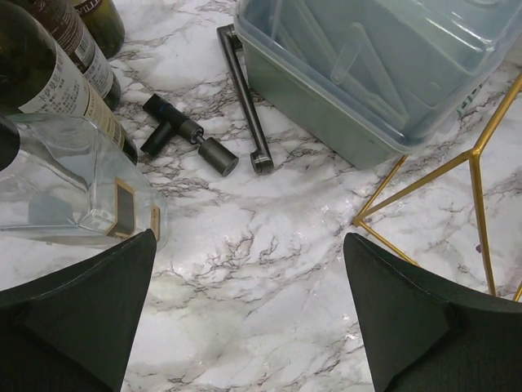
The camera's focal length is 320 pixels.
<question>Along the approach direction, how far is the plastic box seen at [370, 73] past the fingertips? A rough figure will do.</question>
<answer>Around 16 cm.</answer>
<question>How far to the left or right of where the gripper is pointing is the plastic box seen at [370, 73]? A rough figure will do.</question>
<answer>9 cm to the right.</answer>
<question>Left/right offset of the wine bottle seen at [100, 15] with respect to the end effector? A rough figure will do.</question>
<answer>17 cm to the left.</answer>
